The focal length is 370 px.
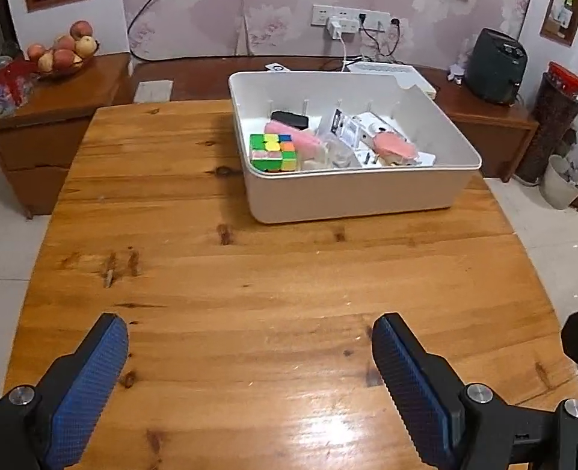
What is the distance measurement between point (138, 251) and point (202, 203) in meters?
0.10

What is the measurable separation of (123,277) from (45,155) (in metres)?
0.90

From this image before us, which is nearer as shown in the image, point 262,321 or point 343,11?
point 262,321

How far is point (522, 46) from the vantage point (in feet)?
4.38

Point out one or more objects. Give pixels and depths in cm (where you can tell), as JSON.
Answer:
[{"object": "TV bench", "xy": [486, 113], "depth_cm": 130.0}, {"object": "wooden table", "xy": [246, 287], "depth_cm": 38.0}, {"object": "black case", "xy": [289, 119]}, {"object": "white plastic bin", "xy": [354, 194], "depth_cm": 41.8}, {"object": "fruit bowl", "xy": [64, 53], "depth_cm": 90.2}, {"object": "dark appliance", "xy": [495, 65], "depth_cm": 124.4}]

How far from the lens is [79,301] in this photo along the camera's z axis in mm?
341

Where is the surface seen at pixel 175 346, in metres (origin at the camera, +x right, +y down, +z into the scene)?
(-0.105, 0.107, 0.327)

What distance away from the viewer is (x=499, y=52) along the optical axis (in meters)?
1.19

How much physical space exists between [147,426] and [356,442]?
18.4cm

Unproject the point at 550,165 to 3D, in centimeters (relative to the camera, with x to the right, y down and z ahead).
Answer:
(131.0, -32.1, 147.3)

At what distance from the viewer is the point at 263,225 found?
0.44m

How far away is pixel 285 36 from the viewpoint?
4.320 ft

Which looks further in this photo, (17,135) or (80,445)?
(17,135)

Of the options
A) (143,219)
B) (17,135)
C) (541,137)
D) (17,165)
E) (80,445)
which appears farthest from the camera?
(541,137)

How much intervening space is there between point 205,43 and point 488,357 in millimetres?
1395

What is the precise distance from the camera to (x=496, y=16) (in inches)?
51.21

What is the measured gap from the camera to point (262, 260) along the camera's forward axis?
1.323ft

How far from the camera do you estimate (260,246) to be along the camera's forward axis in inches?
16.40
